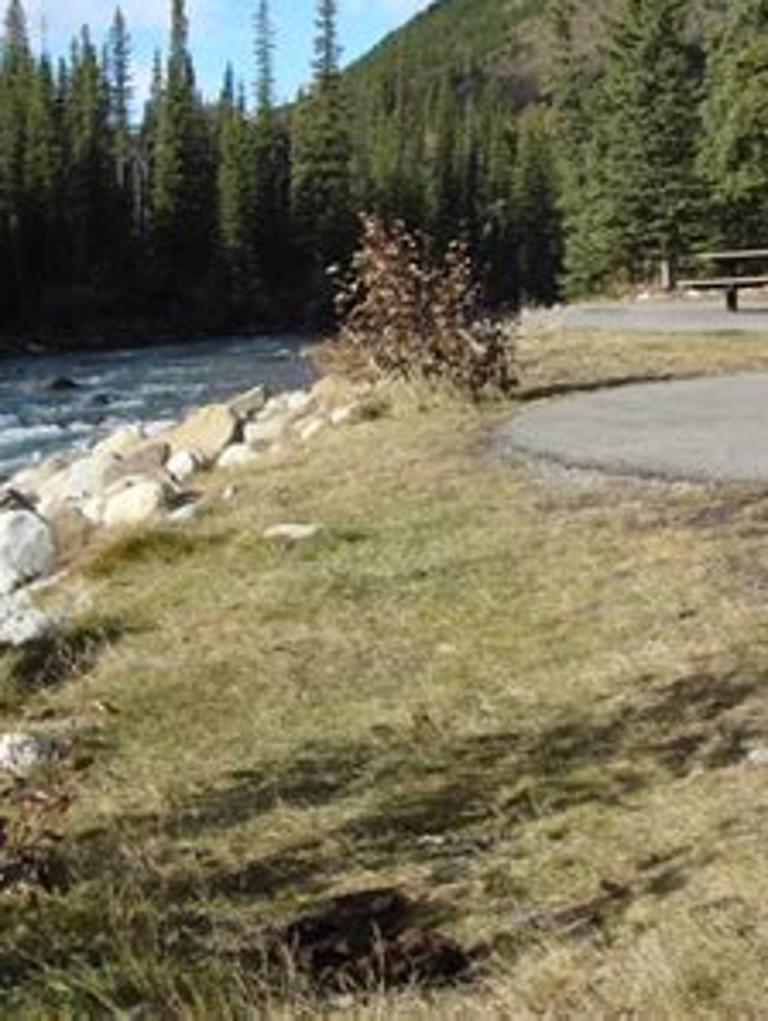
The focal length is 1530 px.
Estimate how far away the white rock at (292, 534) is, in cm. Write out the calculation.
Edges: (263, 533), (320, 533)
Physical span ~ 29.3 cm
Apparent span = 320 - 263 = 57 px
Depth = focal length * physical span / apparent span = 1530 * 29.3 / 57 = 786.5 cm
